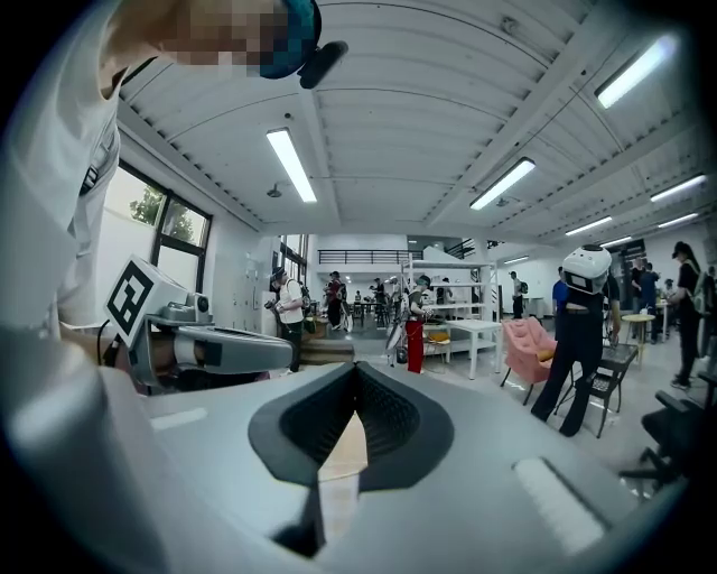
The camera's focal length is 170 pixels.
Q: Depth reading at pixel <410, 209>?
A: around 3.14 meters
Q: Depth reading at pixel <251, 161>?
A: around 1.73 meters
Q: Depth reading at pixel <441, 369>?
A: around 2.36 meters
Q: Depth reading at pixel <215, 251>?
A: around 2.34 meters
